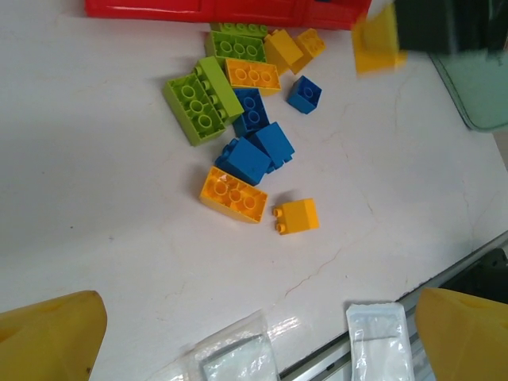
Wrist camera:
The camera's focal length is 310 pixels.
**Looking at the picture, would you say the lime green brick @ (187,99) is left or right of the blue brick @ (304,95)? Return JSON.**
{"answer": "left"}

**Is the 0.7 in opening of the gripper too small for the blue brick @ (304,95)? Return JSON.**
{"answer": true}

